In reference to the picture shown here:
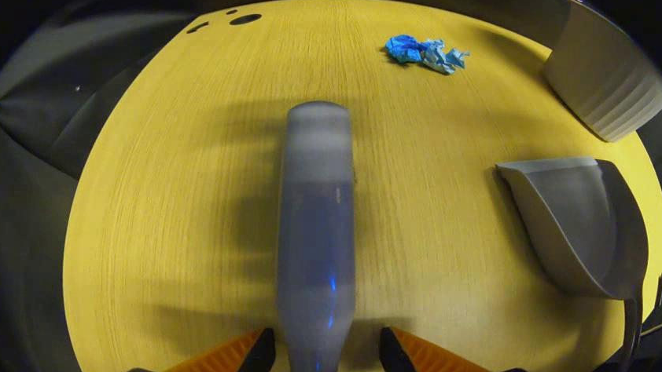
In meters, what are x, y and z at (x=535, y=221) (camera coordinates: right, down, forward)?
(0.155, 0.023, 0.142)

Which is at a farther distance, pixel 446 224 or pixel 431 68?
pixel 431 68

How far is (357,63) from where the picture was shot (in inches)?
9.43

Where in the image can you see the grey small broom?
[314,232]

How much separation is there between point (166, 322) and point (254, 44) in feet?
1.12

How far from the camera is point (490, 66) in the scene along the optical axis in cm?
26.3

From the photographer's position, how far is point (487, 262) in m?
0.15

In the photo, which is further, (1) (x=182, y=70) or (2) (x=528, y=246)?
(1) (x=182, y=70)

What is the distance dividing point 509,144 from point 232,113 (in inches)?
10.28

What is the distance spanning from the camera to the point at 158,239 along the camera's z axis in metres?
0.15

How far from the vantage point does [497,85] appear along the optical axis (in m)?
0.24

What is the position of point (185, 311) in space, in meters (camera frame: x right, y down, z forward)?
(-0.099, 0.092, 0.128)

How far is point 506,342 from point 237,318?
20.2cm

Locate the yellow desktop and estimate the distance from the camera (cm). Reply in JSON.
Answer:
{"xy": [179, 209], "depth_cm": 16.2}

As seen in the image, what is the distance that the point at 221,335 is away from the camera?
122 millimetres

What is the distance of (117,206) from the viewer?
163 mm

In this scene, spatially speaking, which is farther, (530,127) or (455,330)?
(530,127)

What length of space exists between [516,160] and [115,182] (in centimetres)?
37.9

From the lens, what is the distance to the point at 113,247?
0.477ft

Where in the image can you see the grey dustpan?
(573, 224)
